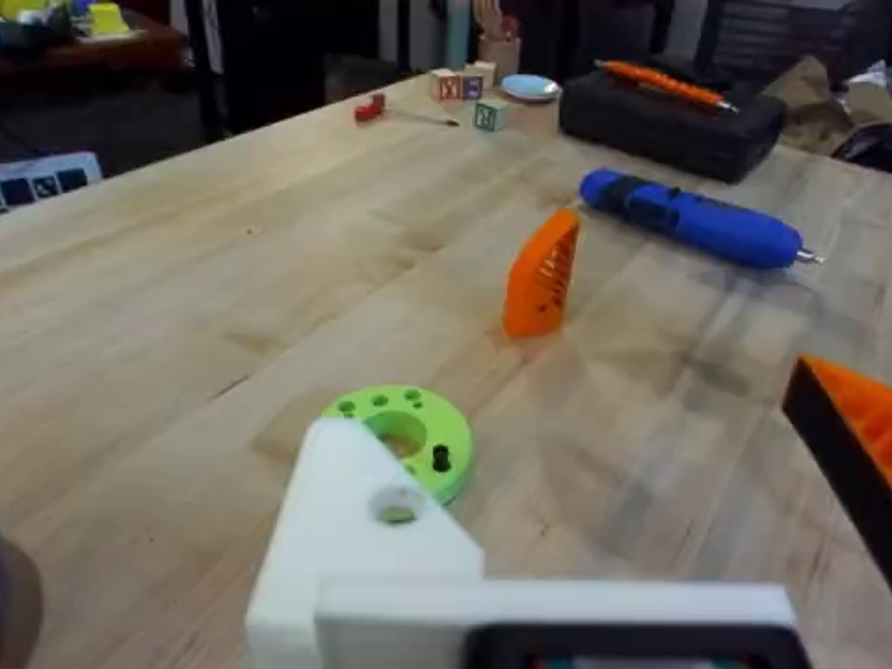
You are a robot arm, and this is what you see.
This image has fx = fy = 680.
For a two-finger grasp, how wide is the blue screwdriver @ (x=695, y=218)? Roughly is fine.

46 millimetres

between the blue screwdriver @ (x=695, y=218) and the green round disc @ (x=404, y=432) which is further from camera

the blue screwdriver

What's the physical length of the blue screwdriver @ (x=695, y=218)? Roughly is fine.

227 millimetres

